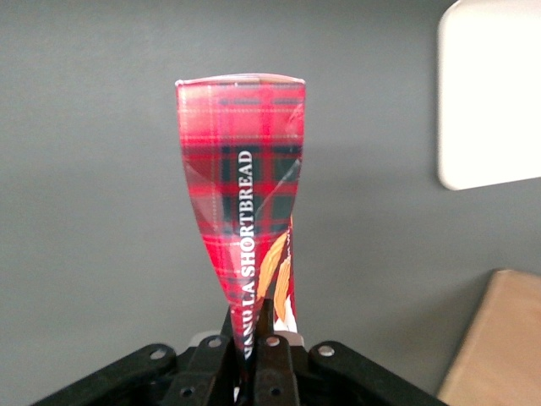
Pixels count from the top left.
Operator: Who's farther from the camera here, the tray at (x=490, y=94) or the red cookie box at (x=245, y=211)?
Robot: tray
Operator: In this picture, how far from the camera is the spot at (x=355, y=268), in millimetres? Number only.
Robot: 528
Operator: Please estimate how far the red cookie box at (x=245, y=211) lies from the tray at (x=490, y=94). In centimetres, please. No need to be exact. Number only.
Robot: 53
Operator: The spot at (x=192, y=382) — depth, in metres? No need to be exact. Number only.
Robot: 0.09
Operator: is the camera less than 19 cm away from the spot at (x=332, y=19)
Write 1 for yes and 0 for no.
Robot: 0
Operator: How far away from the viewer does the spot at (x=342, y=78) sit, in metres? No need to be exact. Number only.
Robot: 0.46
